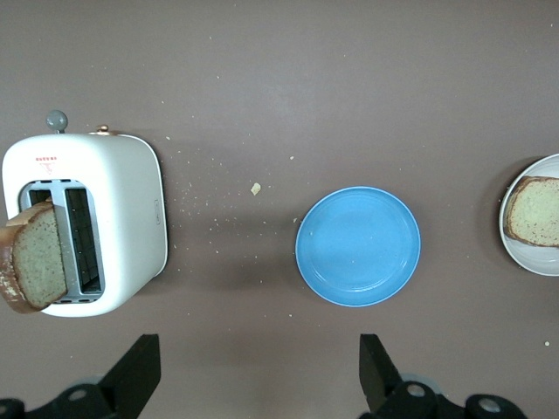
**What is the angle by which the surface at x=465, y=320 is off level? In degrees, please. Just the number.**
0

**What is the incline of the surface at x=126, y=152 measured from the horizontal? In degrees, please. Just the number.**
89

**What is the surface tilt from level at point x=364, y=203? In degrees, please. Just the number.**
10

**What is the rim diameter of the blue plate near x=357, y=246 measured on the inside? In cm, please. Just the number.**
19

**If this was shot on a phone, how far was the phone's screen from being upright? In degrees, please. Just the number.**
80

